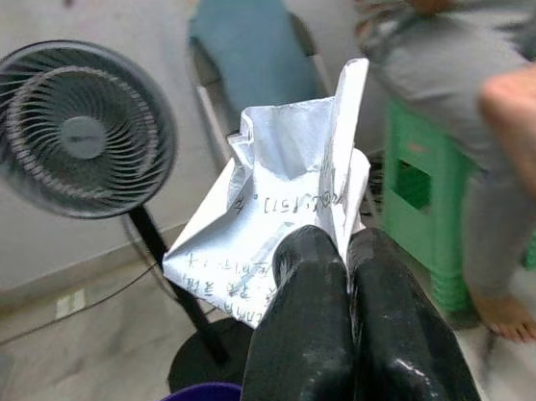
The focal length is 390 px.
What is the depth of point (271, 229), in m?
0.128
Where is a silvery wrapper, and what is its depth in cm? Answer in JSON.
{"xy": [295, 173], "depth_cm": 12.8}
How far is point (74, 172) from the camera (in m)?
0.599
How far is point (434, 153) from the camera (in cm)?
86.2
